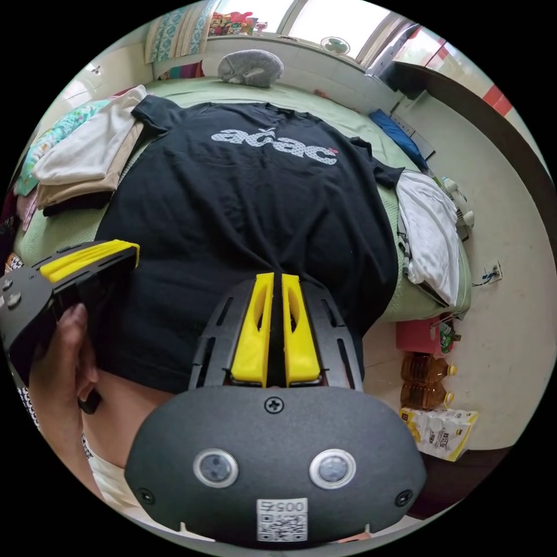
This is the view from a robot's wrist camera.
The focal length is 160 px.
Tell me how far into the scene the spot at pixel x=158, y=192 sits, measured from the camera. around 7.1 inches
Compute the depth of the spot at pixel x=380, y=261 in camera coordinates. around 9.1 inches
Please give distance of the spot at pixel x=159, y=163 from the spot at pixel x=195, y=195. around 5.2 inches
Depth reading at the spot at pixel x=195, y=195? around 7.5 inches
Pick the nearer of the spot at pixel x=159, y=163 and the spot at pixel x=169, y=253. the spot at pixel x=169, y=253
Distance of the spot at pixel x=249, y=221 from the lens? around 7.7 inches
